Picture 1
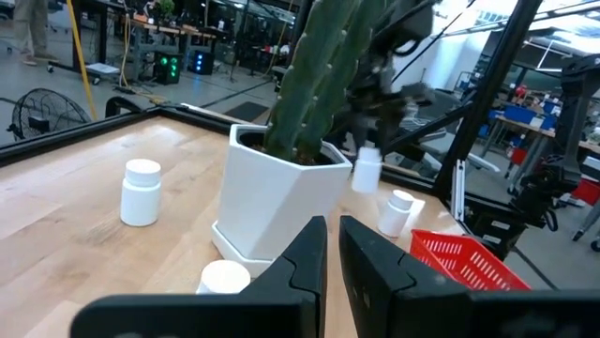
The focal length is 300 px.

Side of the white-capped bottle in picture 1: left.
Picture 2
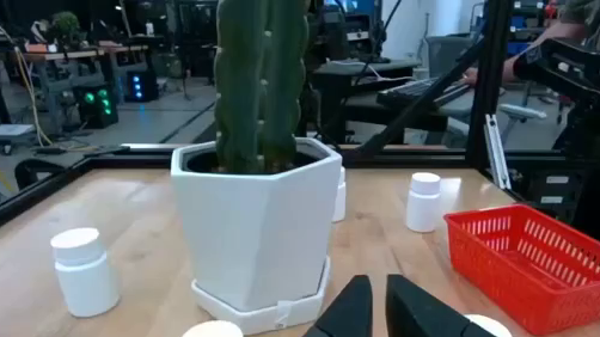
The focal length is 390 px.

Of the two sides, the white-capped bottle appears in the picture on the right.
